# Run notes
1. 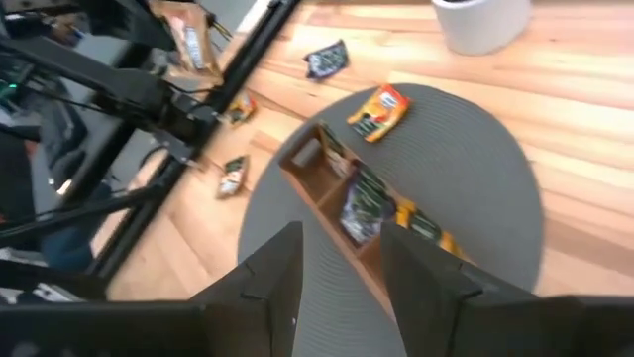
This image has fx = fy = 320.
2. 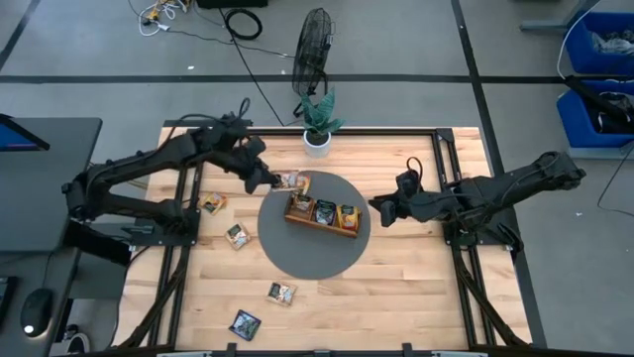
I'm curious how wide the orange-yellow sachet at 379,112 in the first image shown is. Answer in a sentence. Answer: Measured across, the orange-yellow sachet at 379,112 in the first image shown comes to 2.8in.
